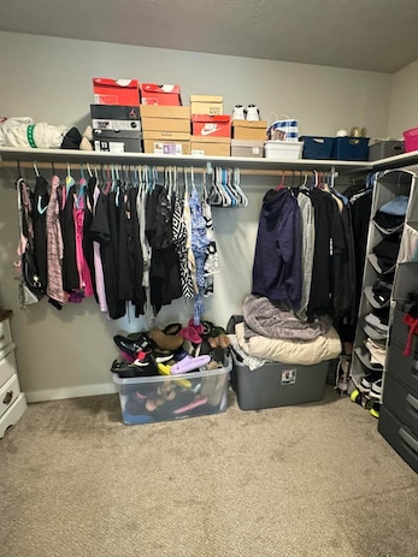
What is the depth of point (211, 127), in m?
1.857
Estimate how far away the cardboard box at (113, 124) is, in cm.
174.8
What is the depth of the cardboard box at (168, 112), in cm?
177.1
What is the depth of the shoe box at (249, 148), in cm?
194.3
